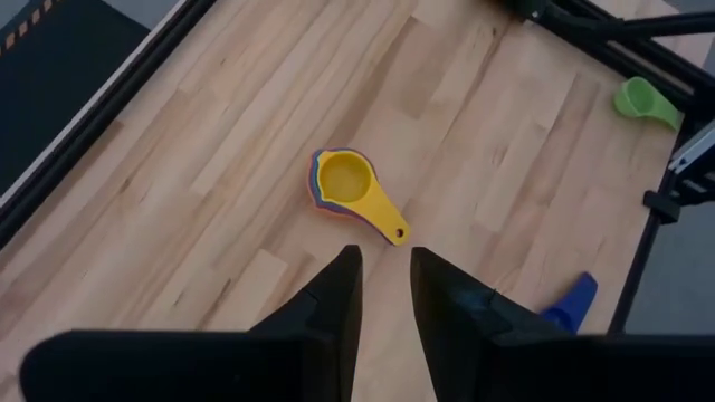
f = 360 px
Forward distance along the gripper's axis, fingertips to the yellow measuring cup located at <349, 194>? About 317mm, forward only.
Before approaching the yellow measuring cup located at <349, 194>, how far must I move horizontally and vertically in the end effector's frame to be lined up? The gripper should go 24mm to the left and 82mm down.
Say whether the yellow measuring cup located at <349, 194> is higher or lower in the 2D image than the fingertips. In the 2D image, the yellow measuring cup located at <349, 194> appears higher than the fingertips.
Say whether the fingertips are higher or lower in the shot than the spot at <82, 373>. In the shot, the fingertips appear higher than the spot at <82, 373>.
